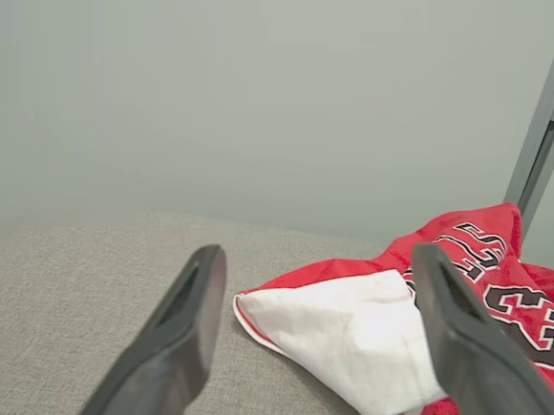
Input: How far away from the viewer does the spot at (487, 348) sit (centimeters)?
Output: The camera is separated from the spot at (487, 348) by 7.0 centimeters.
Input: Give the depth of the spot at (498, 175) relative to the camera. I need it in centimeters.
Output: The spot at (498, 175) has a depth from the camera of 72.3 centimeters.
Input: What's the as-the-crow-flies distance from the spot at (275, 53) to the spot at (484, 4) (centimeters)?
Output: The distance from the spot at (275, 53) to the spot at (484, 4) is 30.1 centimeters.
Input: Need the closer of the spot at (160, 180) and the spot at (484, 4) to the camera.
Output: Of the spot at (484, 4) and the spot at (160, 180), the one nearer the lens is the spot at (484, 4).
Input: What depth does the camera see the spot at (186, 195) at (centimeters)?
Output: In camera coordinates, the spot at (186, 195) has a depth of 77.3 centimeters.
